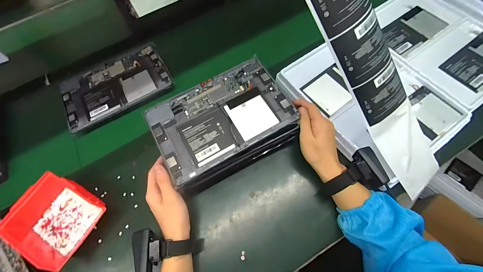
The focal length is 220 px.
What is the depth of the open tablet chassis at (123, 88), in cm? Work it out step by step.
Edges: (65, 112), (165, 64)
Physical span ≈ 27.8 cm
Span in the image = sqrt((165 - 65)^2 + (112 - 64)^2) = 111 px
Depth = focal length * physical span / span in the image = 220 * 27.8 / 111 = 55.1 cm
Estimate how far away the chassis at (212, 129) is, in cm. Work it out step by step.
Edges: (160, 154), (283, 93)
Physical span ≈ 26.0 cm
Span in the image = sqrt((283 - 160)^2 + (154 - 93)^2) = 137 px
Depth = focal length * physical span / span in the image = 220 * 26.0 / 137 = 41.8 cm
